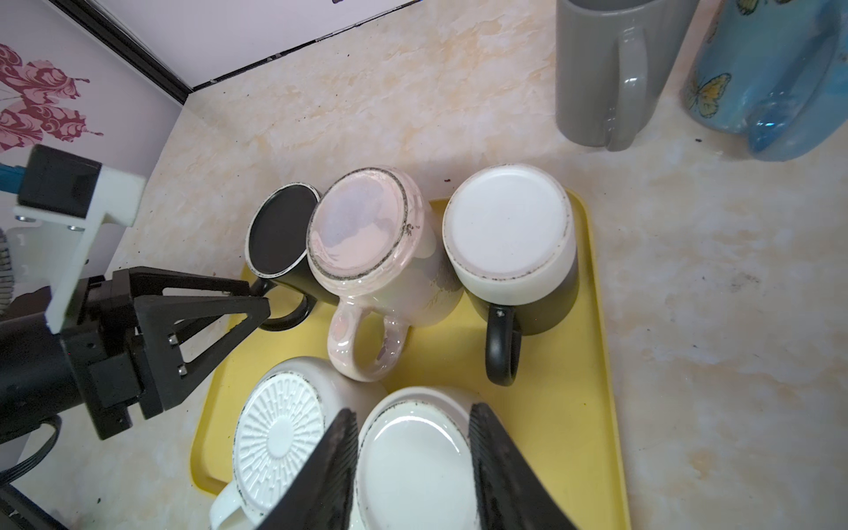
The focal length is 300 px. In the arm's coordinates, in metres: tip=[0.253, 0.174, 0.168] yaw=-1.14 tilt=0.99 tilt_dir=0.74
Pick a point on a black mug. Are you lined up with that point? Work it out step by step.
Black mug: pixel (275, 244)
Going straight down, the gripper lands at: (467, 415)
Error right in the image ≈ -0.140 m
Error up in the image ≈ 0.114 m
Image right, in the arm's axes = (cos(yaw), sin(yaw)) = (cos(-1.14), sin(-1.14)) = (0.418, -0.909)
Image up, in the arm's axes = (-sin(yaw), cos(yaw)) = (0.909, 0.418)
Move = error right × image right + error up × image up = -0.140 × (0.418, -0.909) + 0.114 × (0.909, 0.418) = (0.045, 0.175) m
Goal = tip + move = (0.253, 0.174) + (0.045, 0.175) = (0.298, 0.349) m
Length of the move = √(0.045² + 0.175²) = 0.181 m
Lined up (within 0.02 m)? 0.181 ≥ 0.02, so no
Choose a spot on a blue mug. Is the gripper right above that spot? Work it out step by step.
Blue mug: pixel (755, 69)
Going straight down, the gripper lands at: (467, 415)
Error right in the image ≈ 0.192 m
Error up in the image ≈ 0.177 m
Image right, in the arm's axes = (cos(yaw), sin(yaw)) = (cos(-1.14), sin(-1.14)) = (0.418, -0.909)
Image up, in the arm's axes = (-sin(yaw), cos(yaw)) = (0.909, 0.418)
Move = error right × image right + error up × image up = 0.192 × (0.418, -0.909) + 0.177 × (0.909, 0.418) = (0.241, -0.101) m
Goal = tip + move = (0.253, 0.174) + (0.241, -0.101) = (0.494, 0.073) m
Length of the move = √(0.241² + (-0.101)²) = 0.261 m
Lined up (within 0.02 m)? 0.261 ≥ 0.02, so no
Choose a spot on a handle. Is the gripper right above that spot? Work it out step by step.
Handle: pixel (349, 315)
Going straight down, the gripper lands at: (467, 415)
Error right in the image ≈ -0.064 m
Error up in the image ≈ 0.052 m
Image right, in the arm's axes = (cos(yaw), sin(yaw)) = (cos(-1.14), sin(-1.14)) = (0.418, -0.909)
Image up, in the arm's axes = (-sin(yaw), cos(yaw)) = (0.909, 0.418)
Move = error right × image right + error up × image up = -0.064 × (0.418, -0.909) + 0.052 × (0.909, 0.418) = (0.021, 0.080) m
Goal = tip + move = (0.253, 0.174) + (0.021, 0.080) = (0.274, 0.254) m
Length of the move = √(0.021² + 0.080²) = 0.083 m
Lined up (within 0.02 m)? 0.083 ≥ 0.02, so no
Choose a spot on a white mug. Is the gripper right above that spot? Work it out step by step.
White mug: pixel (298, 396)
Going straight down, the gripper lands at: (467, 415)
Error right in the image ≈ -0.107 m
Error up in the image ≈ 0.009 m
Image right, in the arm's axes = (cos(yaw), sin(yaw)) = (cos(-1.14), sin(-1.14)) = (0.418, -0.909)
Image up, in the arm's axes = (-sin(yaw), cos(yaw)) = (0.909, 0.418)
Move = error right × image right + error up × image up = -0.107 × (0.418, -0.909) + 0.009 × (0.909, 0.418) = (-0.037, 0.101) m
Goal = tip + move = (0.253, 0.174) + (-0.037, 0.101) = (0.216, 0.275) m
Length of the move = √((-0.037)² + 0.101²) = 0.108 m
Lined up (within 0.02 m)? 0.108 ≥ 0.02, so no
